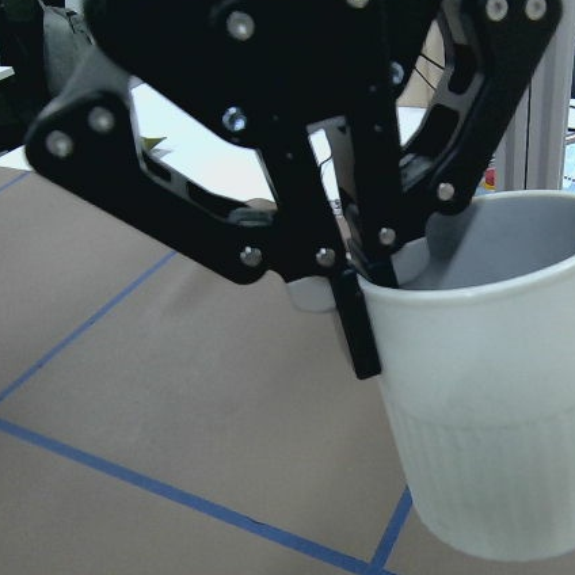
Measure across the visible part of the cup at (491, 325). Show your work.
Physical size ≈ 12.1 cm
Opposite edges: (485, 196), (504, 559)
Size in pixels = sqrt((504 - 485)^2 + (559 - 196)^2) = 363 px
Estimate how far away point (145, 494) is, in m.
0.476
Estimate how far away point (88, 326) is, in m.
0.654
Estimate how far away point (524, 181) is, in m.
0.604
